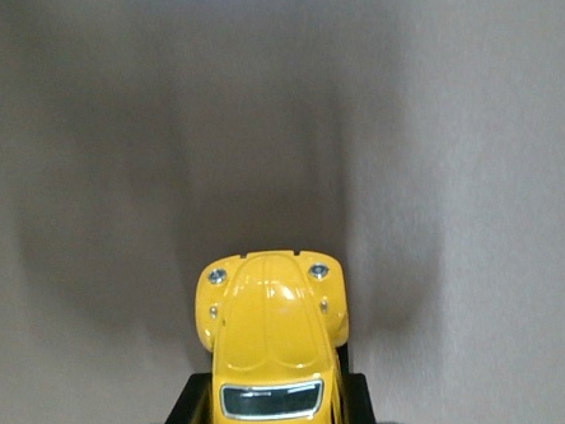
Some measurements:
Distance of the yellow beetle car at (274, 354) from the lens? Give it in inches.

5.3 inches

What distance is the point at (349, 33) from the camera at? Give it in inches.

5.9 inches

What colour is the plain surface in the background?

Brownish grey

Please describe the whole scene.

A shiny yellow toy car with rounded front fenders sits at the bottom of the picture, with its front pointing towards the top and its rear out of view. Black gripper parts show on either side of it. The rest of the view is a plain greyish surface with soft shadows across it.

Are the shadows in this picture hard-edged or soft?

Soft and blurry

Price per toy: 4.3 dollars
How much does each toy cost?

4.3 dollars

